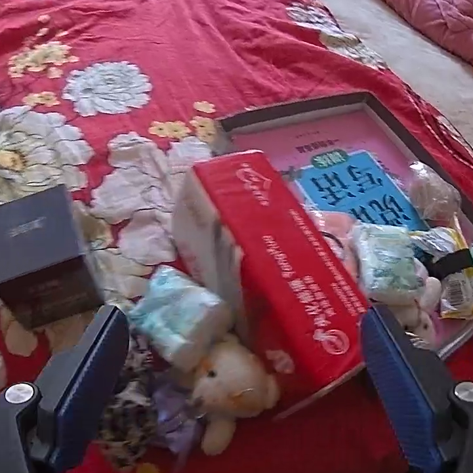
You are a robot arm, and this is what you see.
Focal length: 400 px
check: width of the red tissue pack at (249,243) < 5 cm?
Nope
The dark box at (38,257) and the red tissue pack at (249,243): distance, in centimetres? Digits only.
14.4
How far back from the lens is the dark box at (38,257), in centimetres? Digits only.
24.6
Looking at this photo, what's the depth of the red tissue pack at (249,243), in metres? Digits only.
0.258
